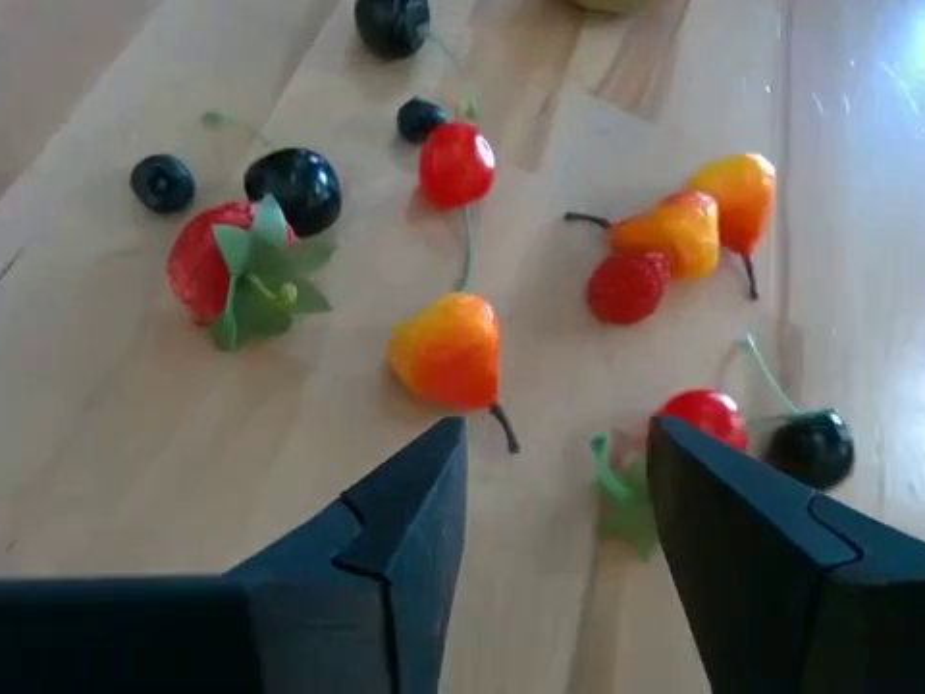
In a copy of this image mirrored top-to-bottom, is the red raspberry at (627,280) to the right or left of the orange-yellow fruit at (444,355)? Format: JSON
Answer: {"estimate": "right"}
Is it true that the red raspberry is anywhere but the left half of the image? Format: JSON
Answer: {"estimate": "yes"}
